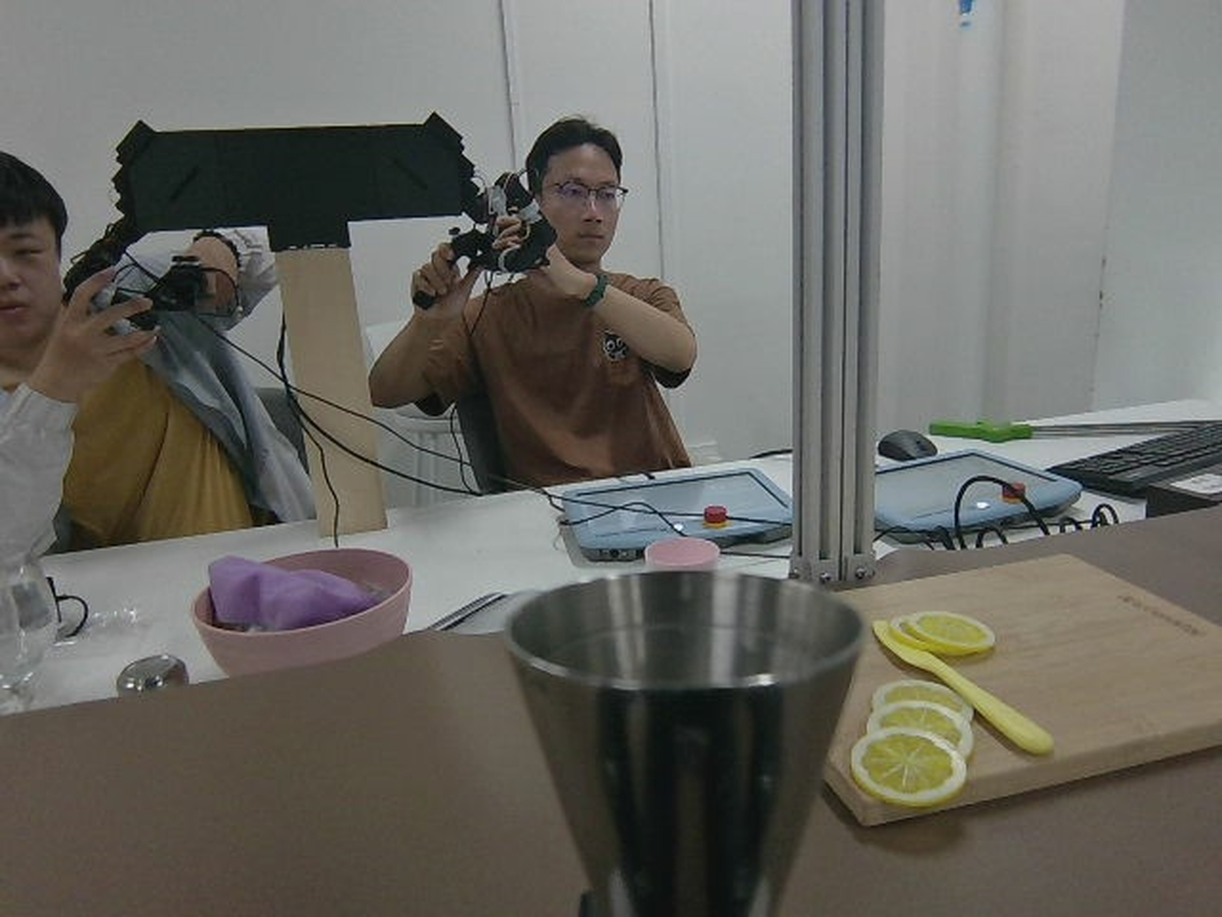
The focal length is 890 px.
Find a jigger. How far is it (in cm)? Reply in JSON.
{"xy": [684, 692], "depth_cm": 9.6}
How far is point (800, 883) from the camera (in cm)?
42.7
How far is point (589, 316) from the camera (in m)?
1.633
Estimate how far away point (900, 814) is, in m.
0.458
